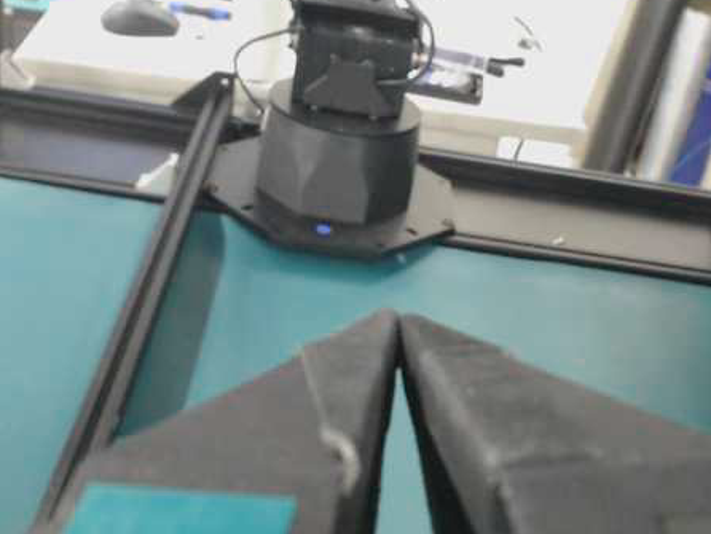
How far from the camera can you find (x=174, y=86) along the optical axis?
1.12 metres

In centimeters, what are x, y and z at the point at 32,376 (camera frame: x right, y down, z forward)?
(-19.3, 6.6, 62.0)

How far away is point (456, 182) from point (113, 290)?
1.251ft

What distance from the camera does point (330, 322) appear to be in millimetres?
726

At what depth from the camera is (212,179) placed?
0.86 m

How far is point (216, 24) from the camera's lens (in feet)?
4.27

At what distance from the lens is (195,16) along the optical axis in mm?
1316

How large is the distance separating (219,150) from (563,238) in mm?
311

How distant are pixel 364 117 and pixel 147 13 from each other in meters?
0.53

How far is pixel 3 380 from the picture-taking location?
24.20 inches

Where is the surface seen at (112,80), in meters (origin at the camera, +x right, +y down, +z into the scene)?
(-0.259, -0.199, 1.117)

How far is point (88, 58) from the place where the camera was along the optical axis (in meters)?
1.12

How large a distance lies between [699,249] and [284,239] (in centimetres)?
39.2

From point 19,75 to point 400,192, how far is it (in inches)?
20.03

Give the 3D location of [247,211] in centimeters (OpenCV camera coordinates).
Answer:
(-8.5, -4.4, 81.9)

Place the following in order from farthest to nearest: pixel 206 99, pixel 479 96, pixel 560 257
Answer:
pixel 479 96 > pixel 206 99 > pixel 560 257

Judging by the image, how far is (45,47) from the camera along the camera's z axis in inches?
44.66

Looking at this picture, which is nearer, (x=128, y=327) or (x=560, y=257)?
(x=128, y=327)

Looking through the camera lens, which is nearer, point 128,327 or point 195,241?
point 128,327

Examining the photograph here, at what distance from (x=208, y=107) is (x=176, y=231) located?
239 millimetres

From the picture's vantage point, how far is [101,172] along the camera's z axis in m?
0.88

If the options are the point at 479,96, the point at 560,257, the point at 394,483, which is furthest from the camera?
the point at 479,96
